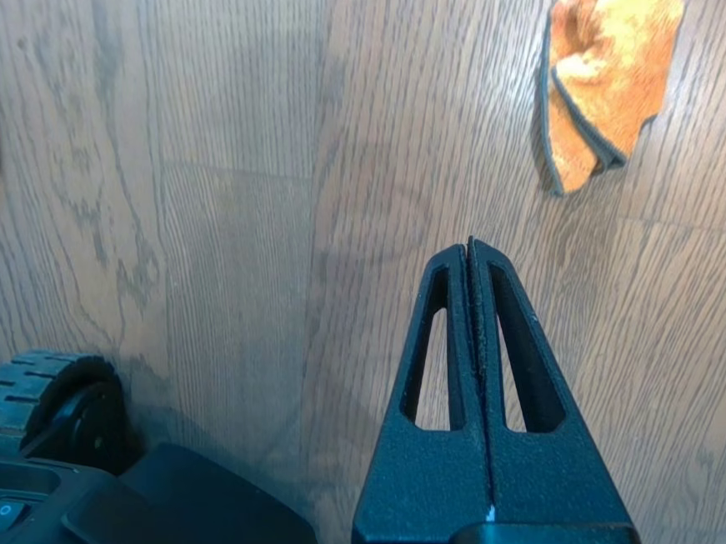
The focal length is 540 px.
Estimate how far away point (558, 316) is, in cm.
46.9
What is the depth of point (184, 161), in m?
0.44
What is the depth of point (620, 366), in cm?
48.4
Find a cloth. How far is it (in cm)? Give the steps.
Pixel: (605, 81)
Opposite edges: (538, 74), (665, 96)
Size in the image = sqrt((665 - 538)**2 + (96 - 74)**2) = 129 px
True size ~ 9.0 cm
Depth = focal length * true size / size in the image = 540 * 9.0 / 129 = 37.7 cm
